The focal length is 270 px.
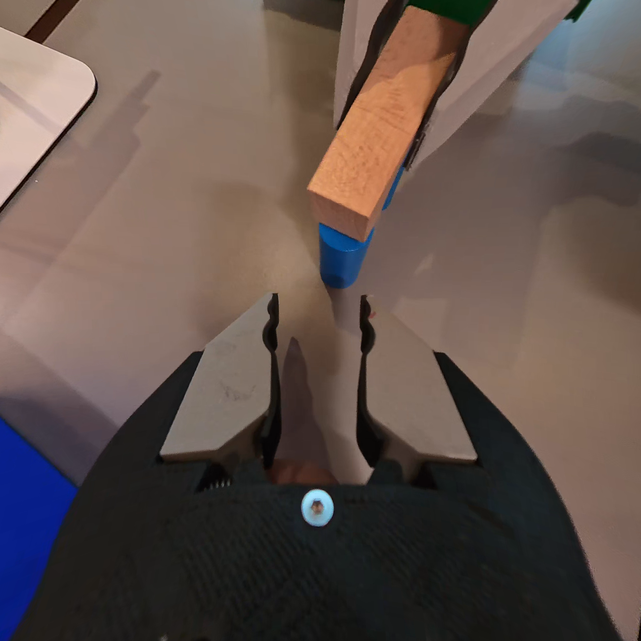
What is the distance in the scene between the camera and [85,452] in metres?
0.18

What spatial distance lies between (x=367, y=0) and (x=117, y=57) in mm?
276

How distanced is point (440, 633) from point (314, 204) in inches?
4.98

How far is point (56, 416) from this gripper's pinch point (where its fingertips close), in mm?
195

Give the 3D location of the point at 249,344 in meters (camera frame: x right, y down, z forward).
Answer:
(-0.026, 0.008, 0.097)

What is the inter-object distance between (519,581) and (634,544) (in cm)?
22.9

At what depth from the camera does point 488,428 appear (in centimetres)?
6.8

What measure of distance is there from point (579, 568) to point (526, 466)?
0.02 metres

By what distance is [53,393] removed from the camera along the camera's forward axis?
183 millimetres

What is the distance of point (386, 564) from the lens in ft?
0.14

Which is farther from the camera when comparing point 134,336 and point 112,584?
point 134,336

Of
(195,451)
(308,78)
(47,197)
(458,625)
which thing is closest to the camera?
(458,625)

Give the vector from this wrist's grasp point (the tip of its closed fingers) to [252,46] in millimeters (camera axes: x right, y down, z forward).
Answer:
(-62, -236, 94)

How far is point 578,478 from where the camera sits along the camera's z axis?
0.17m

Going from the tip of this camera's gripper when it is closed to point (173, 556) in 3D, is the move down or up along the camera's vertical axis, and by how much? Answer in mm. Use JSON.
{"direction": "down", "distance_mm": 53}

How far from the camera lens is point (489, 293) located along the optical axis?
0.20 meters

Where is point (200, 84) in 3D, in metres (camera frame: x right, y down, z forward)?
(-0.106, -0.208, 0.237)

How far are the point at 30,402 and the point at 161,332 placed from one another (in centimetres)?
9.6

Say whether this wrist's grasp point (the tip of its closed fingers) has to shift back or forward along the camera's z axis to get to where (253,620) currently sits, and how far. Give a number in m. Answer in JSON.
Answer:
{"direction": "back", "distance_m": 0.114}

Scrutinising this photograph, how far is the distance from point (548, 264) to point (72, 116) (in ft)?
1.32

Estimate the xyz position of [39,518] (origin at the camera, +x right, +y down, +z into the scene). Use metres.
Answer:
(-0.140, 0.099, 0.134)

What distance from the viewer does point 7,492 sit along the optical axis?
0.14 metres

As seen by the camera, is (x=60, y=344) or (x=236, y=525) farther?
(x=60, y=344)

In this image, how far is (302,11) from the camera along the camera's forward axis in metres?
0.26

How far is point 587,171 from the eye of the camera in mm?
222

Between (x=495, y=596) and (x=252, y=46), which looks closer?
(x=495, y=596)

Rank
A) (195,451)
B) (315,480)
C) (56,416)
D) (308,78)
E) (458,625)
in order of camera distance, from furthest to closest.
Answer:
(308,78) → (56,416) → (315,480) → (195,451) → (458,625)
